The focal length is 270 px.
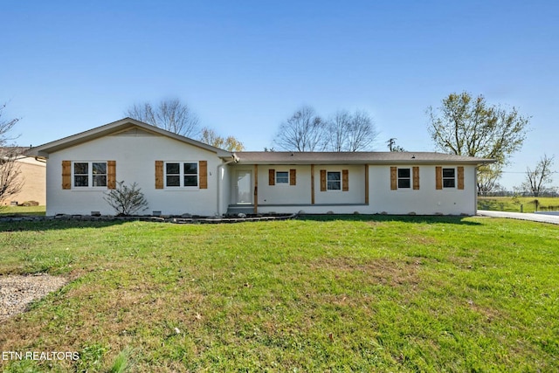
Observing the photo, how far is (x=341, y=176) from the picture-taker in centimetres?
1520

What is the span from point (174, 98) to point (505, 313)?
32903 mm

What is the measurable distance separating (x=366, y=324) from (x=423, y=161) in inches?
489

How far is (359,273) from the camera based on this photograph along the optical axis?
4.72 meters

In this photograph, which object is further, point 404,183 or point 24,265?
point 404,183

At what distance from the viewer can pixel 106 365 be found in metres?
2.56

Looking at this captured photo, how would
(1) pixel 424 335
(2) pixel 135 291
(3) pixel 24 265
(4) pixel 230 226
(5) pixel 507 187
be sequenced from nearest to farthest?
(1) pixel 424 335 → (2) pixel 135 291 → (3) pixel 24 265 → (4) pixel 230 226 → (5) pixel 507 187

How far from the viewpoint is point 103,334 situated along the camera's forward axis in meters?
3.00

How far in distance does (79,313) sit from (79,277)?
1341 millimetres

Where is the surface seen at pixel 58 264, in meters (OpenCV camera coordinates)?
(-4.14, 1.45, 5.05)

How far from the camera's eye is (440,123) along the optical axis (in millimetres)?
26594

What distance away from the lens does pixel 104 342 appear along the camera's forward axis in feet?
9.39

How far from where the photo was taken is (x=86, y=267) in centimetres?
491

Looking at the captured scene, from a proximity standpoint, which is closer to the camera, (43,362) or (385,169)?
(43,362)

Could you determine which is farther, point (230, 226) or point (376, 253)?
point (230, 226)

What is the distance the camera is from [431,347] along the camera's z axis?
2.96m

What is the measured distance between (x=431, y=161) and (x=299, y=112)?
21481mm

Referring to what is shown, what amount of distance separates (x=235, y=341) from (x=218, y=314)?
553mm

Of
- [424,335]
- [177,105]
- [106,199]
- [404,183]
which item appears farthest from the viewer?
[177,105]

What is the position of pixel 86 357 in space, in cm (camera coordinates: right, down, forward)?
(-190, 168, 265)

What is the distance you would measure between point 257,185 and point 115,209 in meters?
6.57

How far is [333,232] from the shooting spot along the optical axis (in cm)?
794

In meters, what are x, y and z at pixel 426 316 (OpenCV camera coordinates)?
(1.90, 1.68, 3.49)
